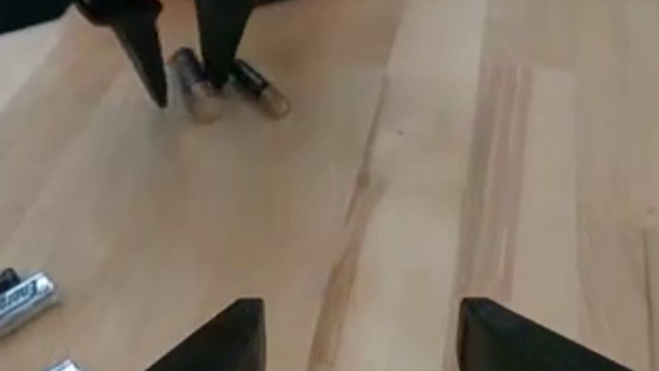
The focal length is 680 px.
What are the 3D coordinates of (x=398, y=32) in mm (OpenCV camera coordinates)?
(38, -84, 382)

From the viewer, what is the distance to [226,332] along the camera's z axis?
0.294 feet

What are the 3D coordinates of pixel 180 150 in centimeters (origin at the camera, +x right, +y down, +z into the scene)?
(-7.1, -1.6, 32.1)

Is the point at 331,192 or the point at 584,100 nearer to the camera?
the point at 331,192

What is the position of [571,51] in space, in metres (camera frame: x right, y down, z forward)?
(0.127, -0.070, 0.367)

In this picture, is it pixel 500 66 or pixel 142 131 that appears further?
pixel 500 66

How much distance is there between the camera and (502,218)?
28.8cm

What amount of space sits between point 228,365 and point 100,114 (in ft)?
0.940

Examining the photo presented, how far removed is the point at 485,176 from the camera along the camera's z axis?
1.003ft

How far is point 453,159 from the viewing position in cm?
31.3

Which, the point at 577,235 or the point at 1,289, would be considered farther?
the point at 577,235

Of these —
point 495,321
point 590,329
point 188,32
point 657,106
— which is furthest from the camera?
point 188,32

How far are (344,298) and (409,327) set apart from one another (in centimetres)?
2.7

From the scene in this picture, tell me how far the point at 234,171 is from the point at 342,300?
0.279 feet

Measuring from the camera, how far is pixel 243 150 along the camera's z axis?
0.320 m

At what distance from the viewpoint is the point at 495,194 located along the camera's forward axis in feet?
0.976

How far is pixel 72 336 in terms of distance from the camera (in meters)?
0.251

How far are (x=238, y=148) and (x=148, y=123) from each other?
0.165 ft

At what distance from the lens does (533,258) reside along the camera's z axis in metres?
0.273

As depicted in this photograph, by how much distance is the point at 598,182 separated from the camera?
0.988ft

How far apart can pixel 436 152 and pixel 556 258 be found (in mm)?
74

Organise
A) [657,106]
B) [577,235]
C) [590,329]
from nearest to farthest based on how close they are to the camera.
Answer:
[590,329] < [577,235] < [657,106]
